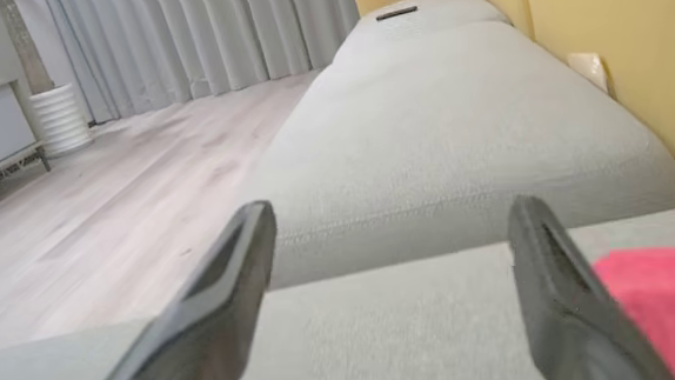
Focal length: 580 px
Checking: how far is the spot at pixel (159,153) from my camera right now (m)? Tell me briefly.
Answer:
2.79 m.
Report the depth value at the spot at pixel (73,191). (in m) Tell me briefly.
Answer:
Approximately 2.58 m.
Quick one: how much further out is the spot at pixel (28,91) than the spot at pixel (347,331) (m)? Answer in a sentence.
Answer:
My estimate is 3.04 m.
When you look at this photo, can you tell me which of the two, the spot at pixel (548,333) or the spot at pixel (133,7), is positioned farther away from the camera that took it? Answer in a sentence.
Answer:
The spot at pixel (133,7) is further away.
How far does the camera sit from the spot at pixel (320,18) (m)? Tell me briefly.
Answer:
Close to 3.73 m.
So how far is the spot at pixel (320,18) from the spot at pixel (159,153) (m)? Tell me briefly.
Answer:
About 1.51 m apart.
